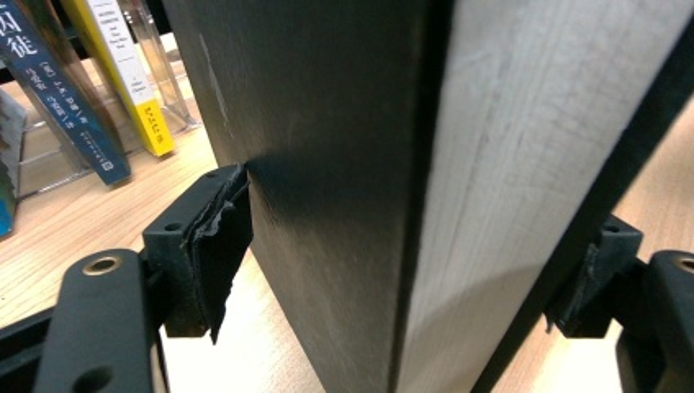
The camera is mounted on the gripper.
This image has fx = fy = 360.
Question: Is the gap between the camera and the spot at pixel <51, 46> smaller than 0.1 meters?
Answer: no

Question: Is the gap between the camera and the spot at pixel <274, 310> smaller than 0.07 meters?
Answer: no

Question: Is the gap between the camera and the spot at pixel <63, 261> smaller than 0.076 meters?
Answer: no

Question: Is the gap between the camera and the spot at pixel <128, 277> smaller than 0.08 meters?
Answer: yes

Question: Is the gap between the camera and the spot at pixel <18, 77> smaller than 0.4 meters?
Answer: yes

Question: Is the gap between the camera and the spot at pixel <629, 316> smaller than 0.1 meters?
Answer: yes

